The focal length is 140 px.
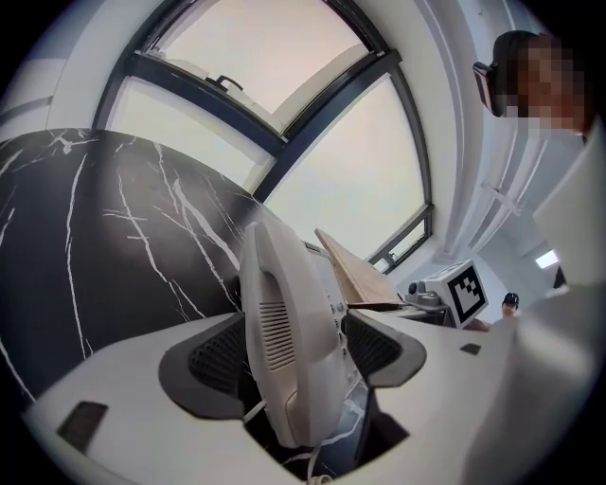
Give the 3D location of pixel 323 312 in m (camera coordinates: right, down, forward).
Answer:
(0.016, 0.051, 0.098)

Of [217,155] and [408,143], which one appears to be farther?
[408,143]

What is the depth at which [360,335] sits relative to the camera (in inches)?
2.82

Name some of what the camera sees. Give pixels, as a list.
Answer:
- handset (283, 332)

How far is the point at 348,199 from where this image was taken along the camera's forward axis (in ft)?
3.377

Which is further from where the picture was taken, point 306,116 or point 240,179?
point 240,179

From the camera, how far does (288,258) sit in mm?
113

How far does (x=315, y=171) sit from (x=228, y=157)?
0.490 m

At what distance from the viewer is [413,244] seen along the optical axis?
204.0cm

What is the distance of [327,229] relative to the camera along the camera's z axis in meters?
1.166

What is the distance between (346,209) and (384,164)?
0.466 meters

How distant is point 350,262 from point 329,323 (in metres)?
0.490

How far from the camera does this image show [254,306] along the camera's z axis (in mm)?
103

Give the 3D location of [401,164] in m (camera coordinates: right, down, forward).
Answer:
(0.815, -0.642, 0.952)

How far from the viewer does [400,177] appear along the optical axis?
1044 mm

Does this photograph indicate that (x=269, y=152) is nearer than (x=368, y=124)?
Yes

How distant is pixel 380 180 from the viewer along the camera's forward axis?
1.001m

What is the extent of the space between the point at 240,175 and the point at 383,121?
957 millimetres
